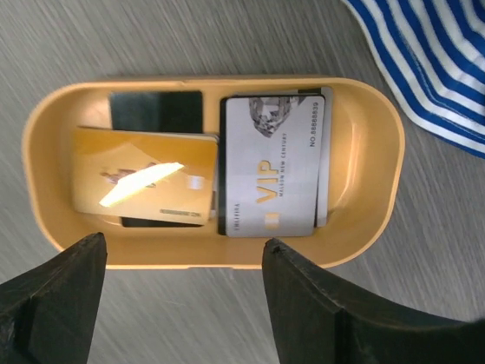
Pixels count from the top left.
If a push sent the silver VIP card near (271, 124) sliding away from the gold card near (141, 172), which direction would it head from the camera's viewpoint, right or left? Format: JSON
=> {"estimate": "right"}
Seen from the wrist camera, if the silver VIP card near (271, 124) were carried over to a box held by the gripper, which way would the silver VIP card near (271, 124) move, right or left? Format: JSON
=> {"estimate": "left"}
